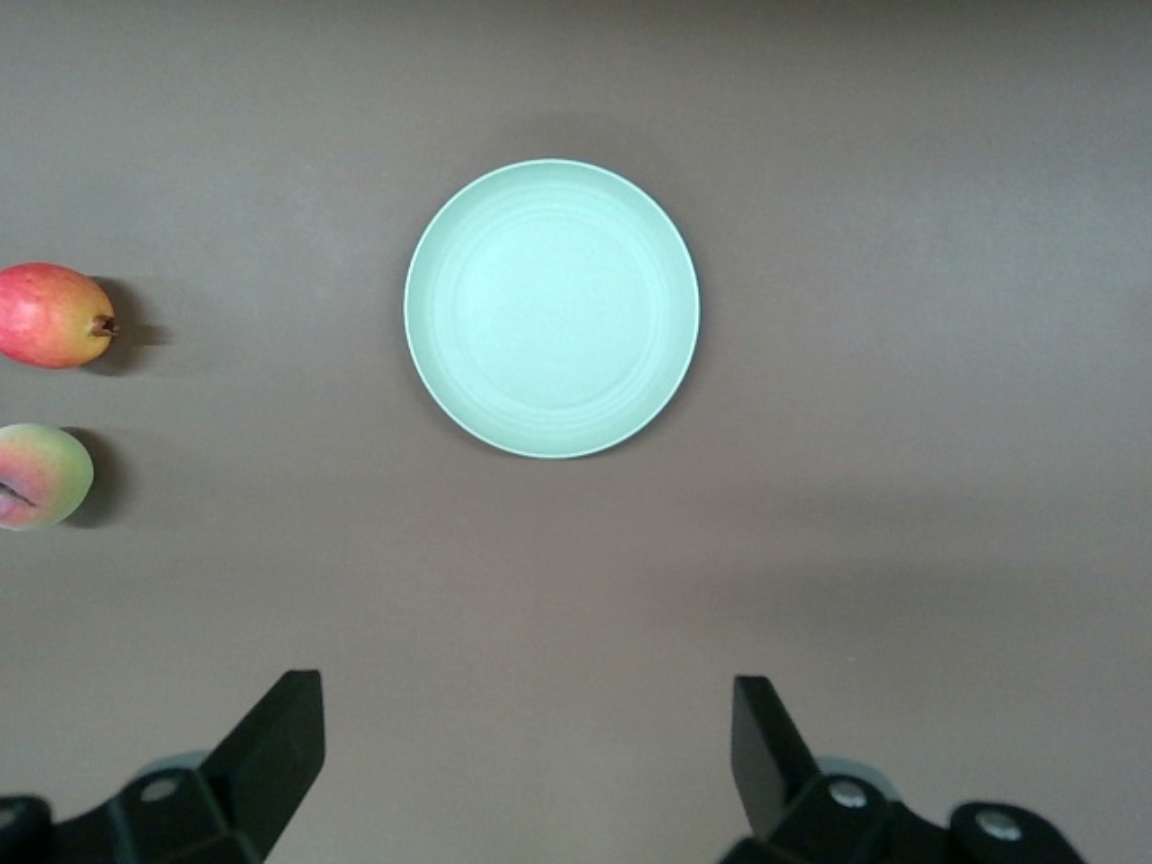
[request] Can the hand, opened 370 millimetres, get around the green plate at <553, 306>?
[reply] Yes.
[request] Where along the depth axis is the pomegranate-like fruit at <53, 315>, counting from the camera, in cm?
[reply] 49.8
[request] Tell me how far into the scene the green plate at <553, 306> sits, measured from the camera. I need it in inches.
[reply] 21.7
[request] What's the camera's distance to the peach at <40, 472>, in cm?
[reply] 51.8
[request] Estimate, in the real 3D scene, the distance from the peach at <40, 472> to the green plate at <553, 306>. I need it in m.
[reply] 0.407
